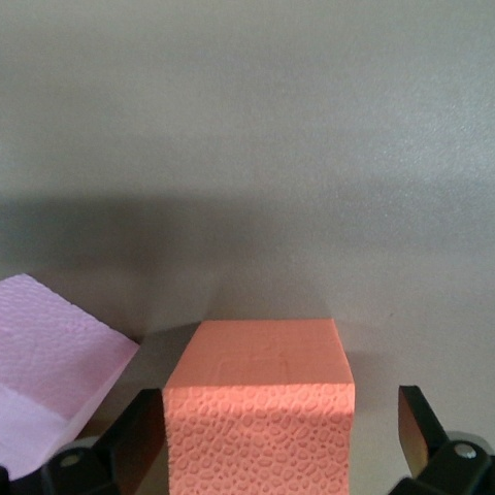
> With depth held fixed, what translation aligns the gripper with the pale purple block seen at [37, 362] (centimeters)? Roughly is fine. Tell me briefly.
I'd say 8 cm to the left and 2 cm up.
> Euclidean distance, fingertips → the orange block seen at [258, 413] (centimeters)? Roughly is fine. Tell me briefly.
Roughly 4 cm.
